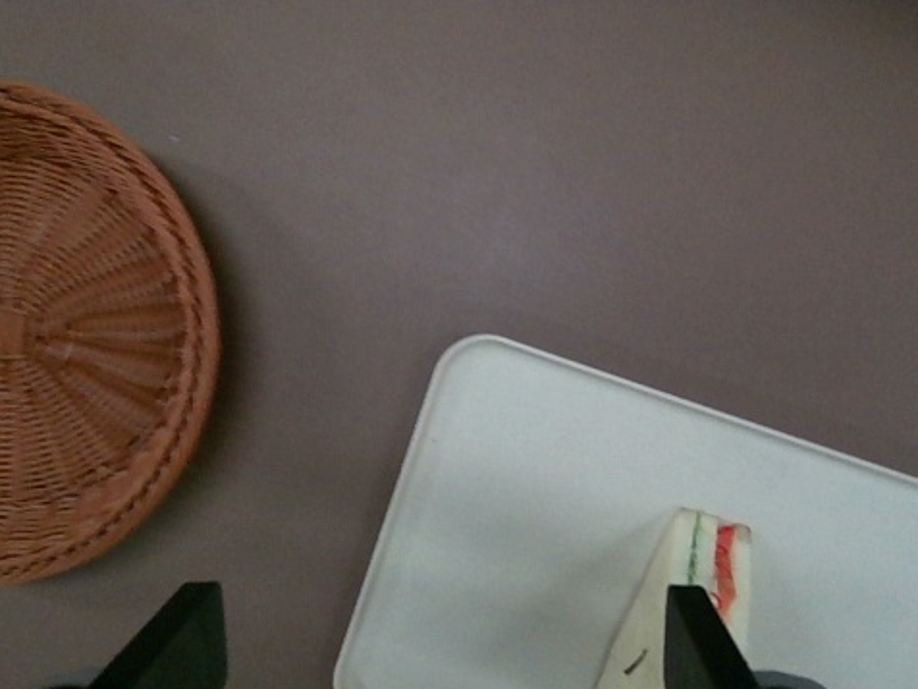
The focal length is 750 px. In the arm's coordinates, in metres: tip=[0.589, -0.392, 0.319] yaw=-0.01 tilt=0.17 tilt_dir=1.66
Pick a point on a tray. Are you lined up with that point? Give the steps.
Tray: at (521, 460)
Where the gripper would land: (494, 441)
Error right in the image ≈ 0.017 m
Error up in the image ≈ -0.013 m
Image right, in the arm's axes = (cos(yaw), sin(yaw)) = (cos(-0.01), sin(-0.01)) = (1.000, -0.010)
Image up, in the arm's axes = (-sin(yaw), cos(yaw)) = (0.010, 1.000)
Move = error right * image right + error up * image up = 0.017 * (1.000, -0.010) + (-0.013) * (0.010, 1.000) = (0.017, -0.013) m
Target = tip + move = (0.589, -0.392) + (0.017, -0.013) = (0.606, -0.405) m
Distance to move = sqrt(0.017^2 + (-0.013)^2) = 0.021 m
Lined up (within 0.02 m)? 0.021 >= 0.02, so no
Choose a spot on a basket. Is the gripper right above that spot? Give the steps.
Basket: at (20, 325)
Where the gripper would land: (494, 441)
Error right in the image ≈ -0.295 m
Error up in the image ≈ 0.077 m
Image right, in the arm's axes = (cos(yaw), sin(yaw)) = (cos(-0.01), sin(-0.01)) = (1.000, -0.010)
Image up, in the arm's axes = (-sin(yaw), cos(yaw)) = (0.010, 1.000)
Move = error right * image right + error up * image up = -0.295 * (1.000, -0.010) + 0.077 * (0.010, 1.000) = (-0.294, 0.080) m
Target = tip + move = (0.589, -0.392) + (-0.294, 0.080) = (0.295, -0.312) m
Distance to move = sqrt((-0.294)^2 + 0.080^2) = 0.305 m
Lined up (within 0.02 m)? 0.305 >= 0.02, so no
